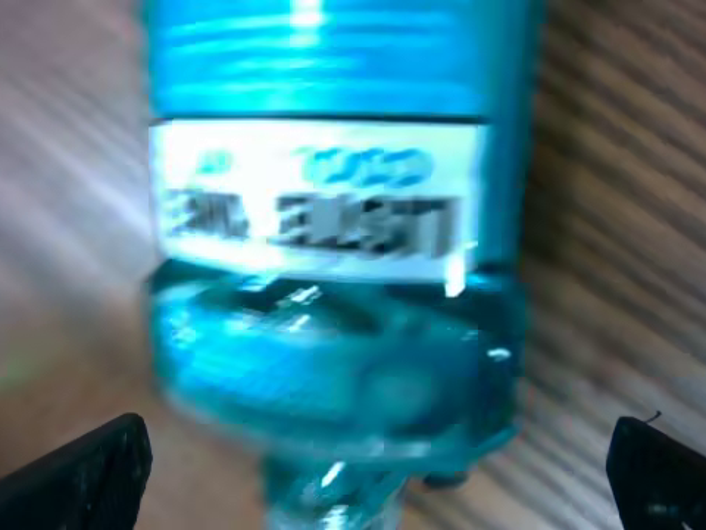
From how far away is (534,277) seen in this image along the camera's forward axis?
0.103 meters

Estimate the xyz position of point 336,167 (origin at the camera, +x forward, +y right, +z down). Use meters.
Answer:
(0.075, -0.003, -0.015)

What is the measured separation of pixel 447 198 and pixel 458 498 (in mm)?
87

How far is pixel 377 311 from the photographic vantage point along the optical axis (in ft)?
0.256

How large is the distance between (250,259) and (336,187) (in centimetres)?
2.0

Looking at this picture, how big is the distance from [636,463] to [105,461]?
0.304ft

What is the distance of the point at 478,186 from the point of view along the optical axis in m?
0.076

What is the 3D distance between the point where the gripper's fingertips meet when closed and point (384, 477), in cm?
0.7

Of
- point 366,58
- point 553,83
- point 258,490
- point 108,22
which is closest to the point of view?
point 366,58

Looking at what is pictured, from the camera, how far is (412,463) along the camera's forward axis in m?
0.084

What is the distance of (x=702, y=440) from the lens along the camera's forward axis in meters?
0.099

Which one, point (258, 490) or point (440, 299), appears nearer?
point (440, 299)

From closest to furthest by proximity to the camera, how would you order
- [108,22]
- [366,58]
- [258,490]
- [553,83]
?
[366,58], [553,83], [108,22], [258,490]

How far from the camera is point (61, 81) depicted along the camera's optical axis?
132 millimetres

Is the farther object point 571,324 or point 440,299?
point 571,324

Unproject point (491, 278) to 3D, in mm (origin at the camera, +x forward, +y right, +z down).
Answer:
(80, 24, 2)

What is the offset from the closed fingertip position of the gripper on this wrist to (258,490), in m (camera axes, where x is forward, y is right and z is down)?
(0.051, -0.034, 0.034)

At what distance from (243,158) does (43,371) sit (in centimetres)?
13.2

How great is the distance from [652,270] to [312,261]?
2.76 inches

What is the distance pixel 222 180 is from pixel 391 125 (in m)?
0.030

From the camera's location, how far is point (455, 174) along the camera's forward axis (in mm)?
75

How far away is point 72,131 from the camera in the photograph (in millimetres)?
135

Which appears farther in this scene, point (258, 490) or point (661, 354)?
point (258, 490)

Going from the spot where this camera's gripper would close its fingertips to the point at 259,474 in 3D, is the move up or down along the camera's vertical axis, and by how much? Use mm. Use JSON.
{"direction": "down", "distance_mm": 28}

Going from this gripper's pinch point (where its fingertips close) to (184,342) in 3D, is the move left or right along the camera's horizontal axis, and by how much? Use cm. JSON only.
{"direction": "left", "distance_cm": 3.5}

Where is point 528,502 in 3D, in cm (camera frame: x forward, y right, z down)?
(11.7, 4.4, 6.0)

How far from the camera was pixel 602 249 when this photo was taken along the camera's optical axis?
0.318 feet
